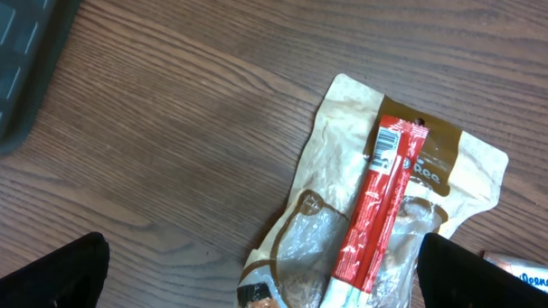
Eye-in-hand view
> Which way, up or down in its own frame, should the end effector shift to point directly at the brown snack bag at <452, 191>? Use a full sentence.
To aim directly at the brown snack bag at <452, 191>, the end effector must shift, in its own frame, down.
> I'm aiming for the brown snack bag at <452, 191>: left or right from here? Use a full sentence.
To line up with the brown snack bag at <452, 191>, the gripper must shift right.
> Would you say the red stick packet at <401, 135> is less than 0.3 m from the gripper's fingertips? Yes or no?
Yes.
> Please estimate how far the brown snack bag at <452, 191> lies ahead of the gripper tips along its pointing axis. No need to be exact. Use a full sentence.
Along the gripper's pointing direction, the brown snack bag at <452, 191> lies ahead of the fingertips by 12 cm.
